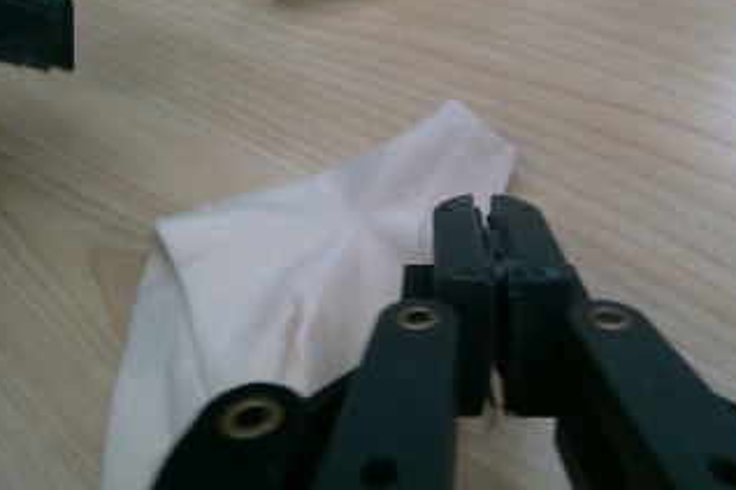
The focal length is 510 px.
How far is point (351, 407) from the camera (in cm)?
5.4
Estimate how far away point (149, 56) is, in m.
0.191
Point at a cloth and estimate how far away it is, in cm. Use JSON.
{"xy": [270, 282], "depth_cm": 9.8}
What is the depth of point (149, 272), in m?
0.137
